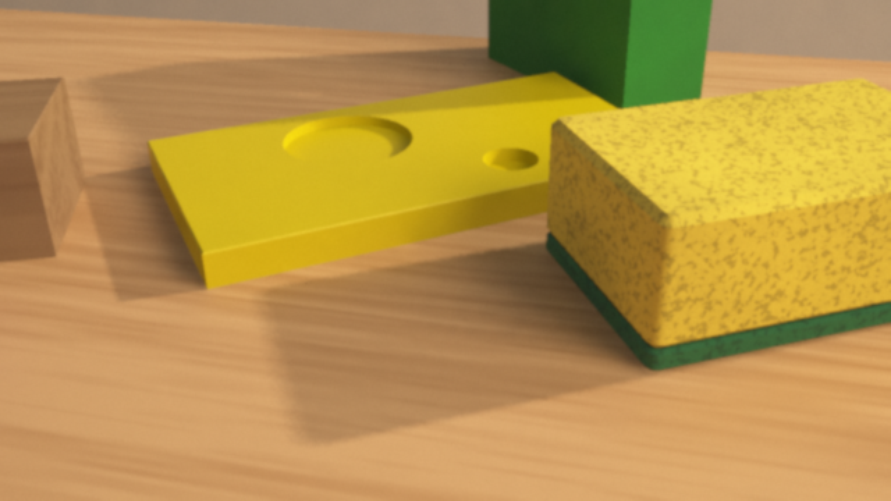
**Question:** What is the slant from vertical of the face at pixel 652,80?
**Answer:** ~0°

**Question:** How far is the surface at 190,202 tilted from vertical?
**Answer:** ~90°

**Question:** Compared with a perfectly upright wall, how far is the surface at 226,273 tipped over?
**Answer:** ~0°

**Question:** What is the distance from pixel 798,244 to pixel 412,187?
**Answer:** ~11.6 centimeters

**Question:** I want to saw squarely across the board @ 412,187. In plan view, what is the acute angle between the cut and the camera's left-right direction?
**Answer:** ~66°

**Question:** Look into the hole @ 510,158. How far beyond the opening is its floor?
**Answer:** ~0.5 centimeters

